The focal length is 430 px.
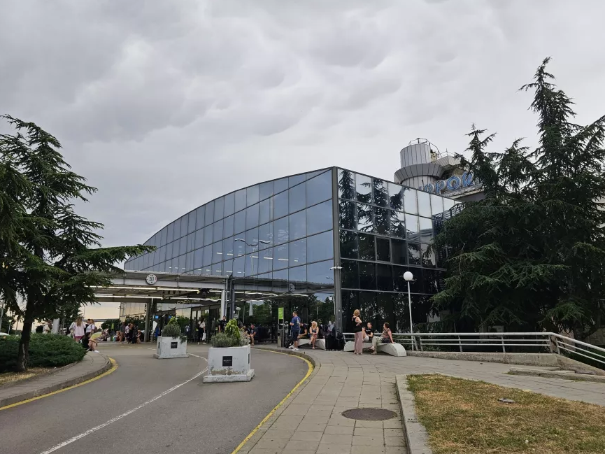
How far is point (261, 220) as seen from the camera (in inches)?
1205

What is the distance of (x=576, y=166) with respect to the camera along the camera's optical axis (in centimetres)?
2185

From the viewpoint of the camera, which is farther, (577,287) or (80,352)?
(577,287)

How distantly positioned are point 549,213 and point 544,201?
1030 mm

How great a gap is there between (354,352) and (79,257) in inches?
431

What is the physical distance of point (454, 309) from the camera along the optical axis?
1047 inches

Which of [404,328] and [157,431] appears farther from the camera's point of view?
[404,328]

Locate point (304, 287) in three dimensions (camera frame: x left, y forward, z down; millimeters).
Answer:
(-131, 25300, 3616)

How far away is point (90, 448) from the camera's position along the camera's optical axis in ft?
17.8

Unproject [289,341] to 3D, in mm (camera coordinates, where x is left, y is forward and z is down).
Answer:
(716, 23188, 6201)

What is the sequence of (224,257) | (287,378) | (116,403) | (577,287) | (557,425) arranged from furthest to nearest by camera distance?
(224,257) → (577,287) → (287,378) → (116,403) → (557,425)

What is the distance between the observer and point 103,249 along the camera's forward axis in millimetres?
13733

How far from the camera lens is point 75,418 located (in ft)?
23.4

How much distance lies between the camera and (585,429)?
5.07 meters

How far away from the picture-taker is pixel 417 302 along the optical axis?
2661 cm

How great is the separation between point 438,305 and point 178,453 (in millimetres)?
20938

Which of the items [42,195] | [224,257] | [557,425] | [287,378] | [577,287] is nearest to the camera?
[557,425]

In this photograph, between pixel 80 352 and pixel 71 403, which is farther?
pixel 80 352

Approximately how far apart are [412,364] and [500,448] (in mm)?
9546

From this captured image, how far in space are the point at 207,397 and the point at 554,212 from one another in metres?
19.4

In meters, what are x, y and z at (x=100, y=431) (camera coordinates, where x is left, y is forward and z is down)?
(2.93, 6.24, 2.98)

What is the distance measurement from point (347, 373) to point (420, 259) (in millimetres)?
17771

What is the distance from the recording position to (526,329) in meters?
22.7
